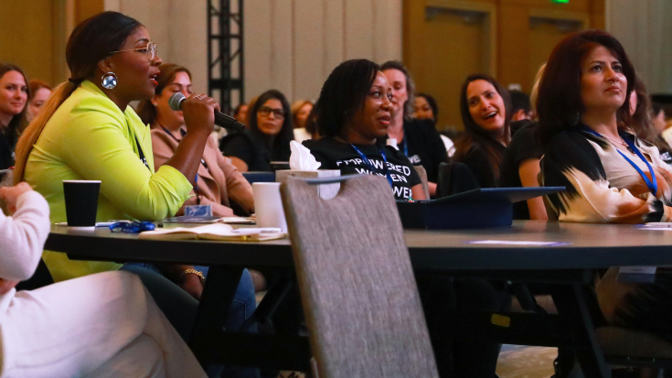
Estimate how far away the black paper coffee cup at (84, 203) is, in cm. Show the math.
Endpoints: (81, 180), (81, 226)
True size ≈ 10.1 cm
Apparent size = 226 - 180 = 46 px
Focal length ≈ 1880 px
Distance from the camera = focal length × true size / apparent size = 1880 × 10.1 / 46 = 412.8 cm
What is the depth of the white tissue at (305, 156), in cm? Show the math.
Endpoints: (289, 163), (320, 163)
True size ≈ 6.7 cm
Apparent size = 320 - 289 = 31 px
Distance from the camera = focal length × true size / apparent size = 1880 × 6.7 / 31 = 406.3 cm
